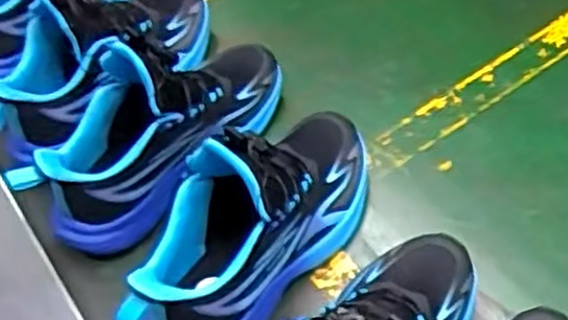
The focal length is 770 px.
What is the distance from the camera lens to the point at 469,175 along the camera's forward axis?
660 millimetres

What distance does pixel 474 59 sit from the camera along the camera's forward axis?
73.3cm

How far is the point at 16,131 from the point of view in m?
0.67

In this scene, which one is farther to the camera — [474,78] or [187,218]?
[474,78]

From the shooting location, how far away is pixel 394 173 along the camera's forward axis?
0.67 m

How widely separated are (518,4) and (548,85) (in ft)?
0.34

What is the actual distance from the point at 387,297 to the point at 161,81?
238 mm

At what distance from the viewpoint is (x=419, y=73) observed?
28.68 inches

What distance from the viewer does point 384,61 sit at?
29.23 inches

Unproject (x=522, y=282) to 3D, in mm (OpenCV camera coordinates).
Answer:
(186, 95, 591)

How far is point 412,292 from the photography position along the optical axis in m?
0.53

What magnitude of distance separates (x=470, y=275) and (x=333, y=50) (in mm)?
288

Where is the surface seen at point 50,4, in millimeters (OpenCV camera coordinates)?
(-190, -129, 647)

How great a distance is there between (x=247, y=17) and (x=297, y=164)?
0.23 m

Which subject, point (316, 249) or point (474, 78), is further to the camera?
point (474, 78)

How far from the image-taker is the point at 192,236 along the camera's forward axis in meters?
0.59

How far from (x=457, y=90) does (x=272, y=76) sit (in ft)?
0.57

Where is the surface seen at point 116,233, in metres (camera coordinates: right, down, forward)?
(-0.133, 0.058, 0.643)

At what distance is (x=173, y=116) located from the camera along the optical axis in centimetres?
61.2

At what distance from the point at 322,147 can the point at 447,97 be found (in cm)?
15.3
